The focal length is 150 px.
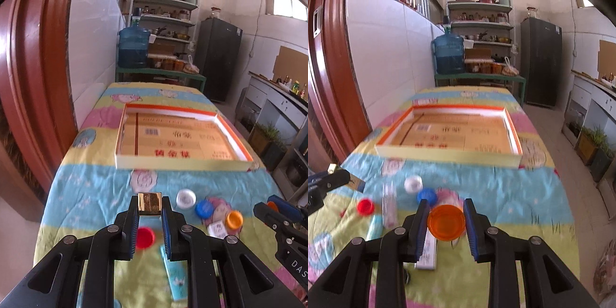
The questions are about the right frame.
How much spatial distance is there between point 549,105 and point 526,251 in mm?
2631

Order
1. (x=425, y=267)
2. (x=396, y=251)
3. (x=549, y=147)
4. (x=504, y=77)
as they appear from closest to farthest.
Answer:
(x=396, y=251) → (x=425, y=267) → (x=504, y=77) → (x=549, y=147)

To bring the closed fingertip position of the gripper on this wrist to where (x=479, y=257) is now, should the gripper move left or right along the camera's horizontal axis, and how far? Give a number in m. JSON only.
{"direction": "right", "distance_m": 0.022}

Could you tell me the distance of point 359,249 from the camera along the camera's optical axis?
0.049 m

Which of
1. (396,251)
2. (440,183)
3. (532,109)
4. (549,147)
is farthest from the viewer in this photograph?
(532,109)

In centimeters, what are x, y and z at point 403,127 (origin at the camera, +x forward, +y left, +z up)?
(38.6, 16.4, 8.0)

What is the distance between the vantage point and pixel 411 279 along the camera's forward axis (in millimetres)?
117

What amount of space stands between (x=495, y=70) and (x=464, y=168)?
4.071 ft

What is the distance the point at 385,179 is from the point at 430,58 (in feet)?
3.676

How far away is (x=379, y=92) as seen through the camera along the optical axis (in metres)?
0.424

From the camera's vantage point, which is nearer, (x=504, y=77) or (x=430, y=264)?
(x=430, y=264)

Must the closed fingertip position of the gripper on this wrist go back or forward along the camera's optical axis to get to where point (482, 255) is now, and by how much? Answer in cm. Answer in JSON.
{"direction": "back", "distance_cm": 6.4}

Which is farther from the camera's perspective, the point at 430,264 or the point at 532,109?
the point at 532,109

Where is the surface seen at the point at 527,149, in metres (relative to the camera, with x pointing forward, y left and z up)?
(0.311, -0.150, 0.012)

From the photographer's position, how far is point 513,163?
0.857 ft

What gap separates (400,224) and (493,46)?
264.7 cm

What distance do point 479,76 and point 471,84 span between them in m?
0.798

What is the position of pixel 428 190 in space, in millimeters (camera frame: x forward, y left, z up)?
(213, 50, -55)

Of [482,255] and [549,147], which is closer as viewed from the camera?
[482,255]

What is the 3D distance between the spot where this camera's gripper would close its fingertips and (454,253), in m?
0.080

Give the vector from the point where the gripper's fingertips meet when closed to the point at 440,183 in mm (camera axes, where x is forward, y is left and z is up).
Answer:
(112, 25, -3)

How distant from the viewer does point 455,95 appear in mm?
631

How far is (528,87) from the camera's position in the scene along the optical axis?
1929mm

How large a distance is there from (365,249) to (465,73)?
1.336 meters

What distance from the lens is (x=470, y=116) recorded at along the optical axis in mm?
434

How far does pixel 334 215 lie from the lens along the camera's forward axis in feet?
0.556

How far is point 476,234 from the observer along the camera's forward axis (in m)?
0.075
